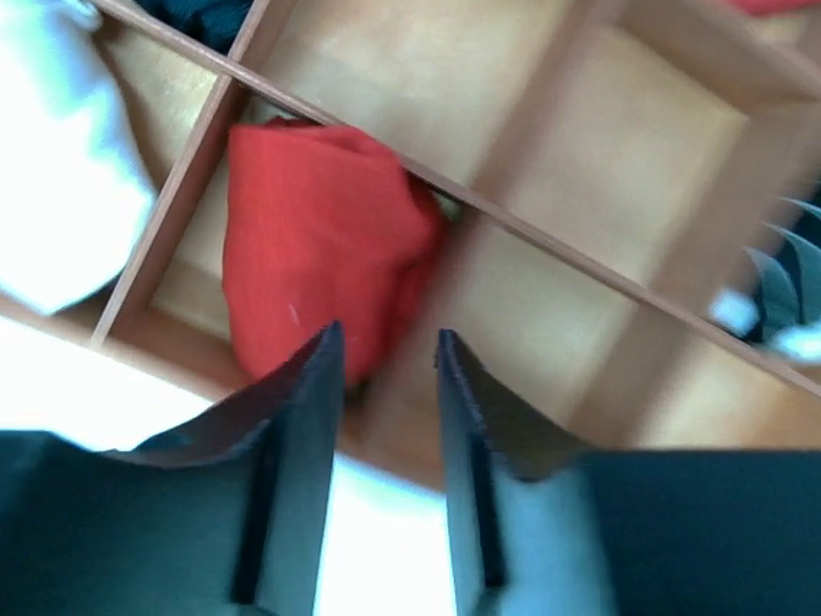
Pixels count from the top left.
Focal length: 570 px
> Which direction and how far sideways to align the fingertips with the red fabric sock at (333,236) (inches)?
0.6 inches to the left
> Still short of the red fabric sock at (333,236) after the jaws advance 0.6 inches straight ahead? True or false?
true
